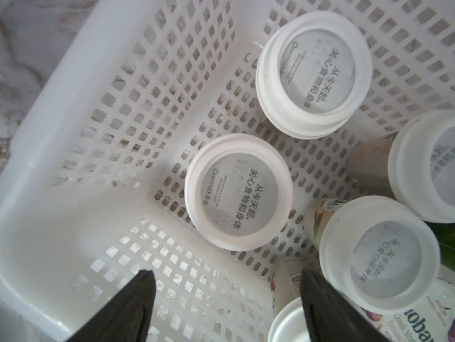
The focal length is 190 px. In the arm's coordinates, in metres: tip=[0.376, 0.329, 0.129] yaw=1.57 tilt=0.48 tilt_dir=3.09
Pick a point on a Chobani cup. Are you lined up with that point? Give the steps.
Chobani cup: pixel (287, 273)
Where the gripper would land: (227, 224)
Error right in the picture ≈ 0.054 m
Error up in the picture ≈ -0.035 m
Picture right, in the arm's axes = (cos(yaw), sin(yaw)) = (cos(1.57), sin(1.57)) = (0.001, 1.000)
Picture up, in the arm's axes = (-sin(yaw), cos(yaw)) = (-1.000, 0.001)
Move = error right × picture right + error up × picture up = 0.054 × (0.001, 1.000) + (-0.035) × (-1.000, 0.001) = (0.035, 0.054) m
Target = tip + move = (0.376, 0.329) + (0.035, 0.054) = (0.411, 0.383) m
Distance to move = √(0.035² + 0.054²) = 0.064 m
Lined up (within 0.02 m)? 0.064 ≥ 0.02, so no
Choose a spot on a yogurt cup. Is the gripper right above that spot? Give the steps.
Yogurt cup: pixel (239, 188)
Where the gripper would land: (227, 224)
Error right in the picture ≈ 0.006 m
Error up in the picture ≈ 0.041 m
Picture right, in the arm's axes = (cos(yaw), sin(yaw)) = (cos(1.57), sin(1.57)) = (0.001, 1.000)
Picture up, in the arm's axes = (-sin(yaw), cos(yaw)) = (-1.000, 0.001)
Move = error right × picture right + error up × picture up = 0.006 × (0.001, 1.000) + 0.041 × (-1.000, 0.001) = (-0.041, 0.006) m
Target = tip + move = (0.376, 0.329) + (-0.041, 0.006) = (0.335, 0.335) m
Distance to move = √((-0.041)² + 0.006²) = 0.041 m
Lined up (within 0.02 m)? 0.041 ≥ 0.02, so no
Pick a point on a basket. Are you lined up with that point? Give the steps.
Basket: pixel (150, 87)
Where the gripper would land: (227, 224)
Error right in the picture ≈ -0.053 m
Error up in the picture ≈ 0.103 m
Picture right, in the arm's axes = (cos(yaw), sin(yaw)) = (cos(1.57), sin(1.57)) = (0.001, 1.000)
Picture up, in the arm's axes = (-sin(yaw), cos(yaw)) = (-1.000, 0.001)
Move = error right × picture right + error up × picture up = -0.053 × (0.001, 1.000) + 0.103 × (-1.000, 0.001) = (-0.103, -0.053) m
Target = tip + move = (0.376, 0.329) + (-0.103, -0.053) = (0.273, 0.276) m
Distance to move = √((-0.103)² + (-0.053)²) = 0.116 m
Lined up (within 0.02 m)? 0.116 ≥ 0.02, so no
